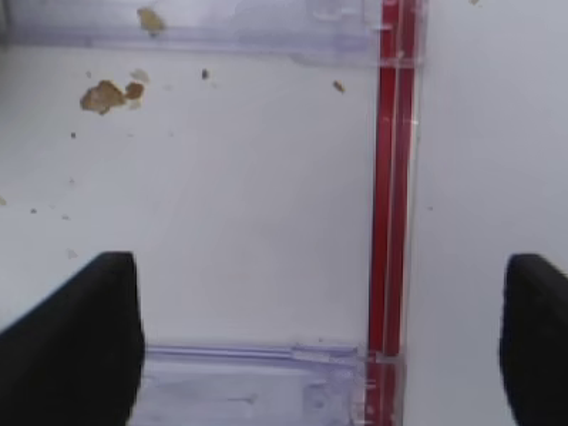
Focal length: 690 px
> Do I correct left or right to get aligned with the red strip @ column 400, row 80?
From what I can see, right.
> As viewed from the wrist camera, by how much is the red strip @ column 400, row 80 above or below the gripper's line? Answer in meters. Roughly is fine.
Looks like 0.01 metres up.
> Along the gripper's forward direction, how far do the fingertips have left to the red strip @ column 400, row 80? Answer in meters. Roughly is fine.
0.09 metres more.
